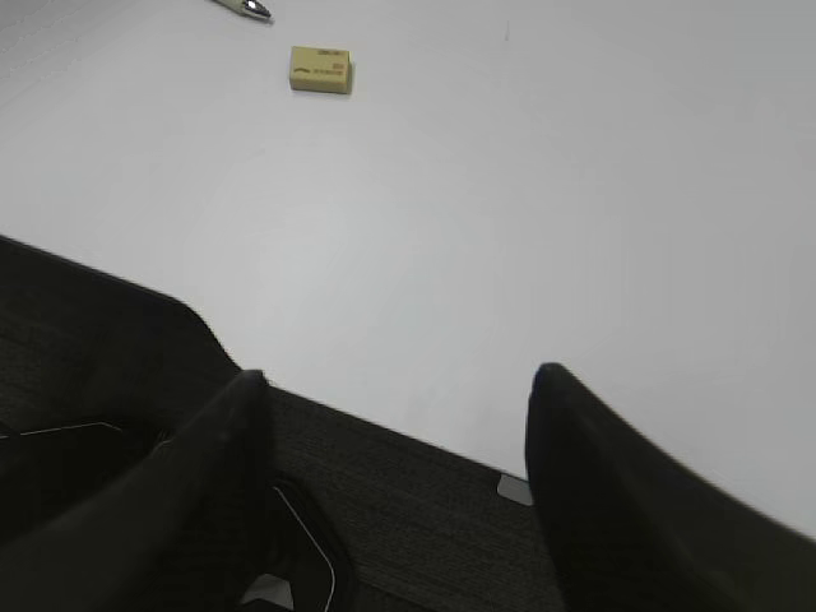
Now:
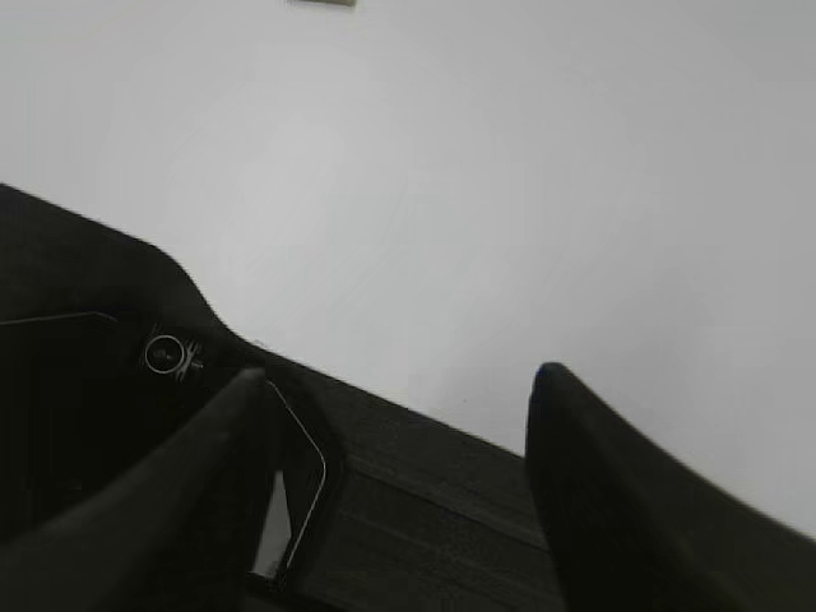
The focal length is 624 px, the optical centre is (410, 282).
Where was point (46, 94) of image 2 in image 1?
[84, 172]
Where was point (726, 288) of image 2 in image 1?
[692, 313]
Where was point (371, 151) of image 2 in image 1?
[367, 207]
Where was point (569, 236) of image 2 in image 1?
[546, 273]
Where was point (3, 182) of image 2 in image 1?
[42, 246]
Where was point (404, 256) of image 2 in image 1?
[400, 296]
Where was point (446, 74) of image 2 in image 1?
[430, 143]
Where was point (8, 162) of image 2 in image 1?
[47, 229]
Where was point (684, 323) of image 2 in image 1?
[657, 345]
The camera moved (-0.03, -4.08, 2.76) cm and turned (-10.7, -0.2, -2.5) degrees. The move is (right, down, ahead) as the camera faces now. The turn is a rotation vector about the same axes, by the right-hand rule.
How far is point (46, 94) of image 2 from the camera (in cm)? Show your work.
Same point in image 1: (84, 172)
Lens distortion: small
Without the rotation = (84, 172) rotated by (10.7, 0.2, 2.5) degrees = (77, 31)
Parallax in y = 31 − 94 = -63 px
Pixels from centre = 31 − 282 = -251 px
Depth = (focal length × move down − pixels from centre × move ahead) / parallax = (624 × (-4.08) − (-251) × 2.76) / (-63) = (-2545.92 − (-692.76)) / (-63) = -1853.16 / (-63) = 29.4 cm
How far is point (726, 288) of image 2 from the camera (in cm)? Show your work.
Same point in image 1: (692, 313)
Lens distortion: small
Without the rotation = (692, 313) rotated by (10.7, 0.2, 2.5) degrees = (697, 208)
Parallax in y = 208 − 288 = -80 px
Pixels from centre = 208 − 282 = -74 px
Depth = (focal length × move down − pixels from centre × move ahead) / parallax = (624 × (-4.08) − (-74) × 2.76) / (-80) = (-2545.92 − (-204.24)) / (-80) = -2341.68 / (-80) = 29.3 cm
